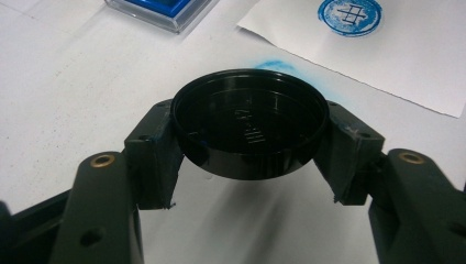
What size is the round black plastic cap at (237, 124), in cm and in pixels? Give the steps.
True size ~ 4.9 cm
Opposite edges: (173, 124), (326, 124)
Apparent size = 326 - 173 = 153 px
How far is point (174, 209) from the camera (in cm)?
12.8
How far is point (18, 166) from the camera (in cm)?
15.1
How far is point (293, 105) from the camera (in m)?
0.091
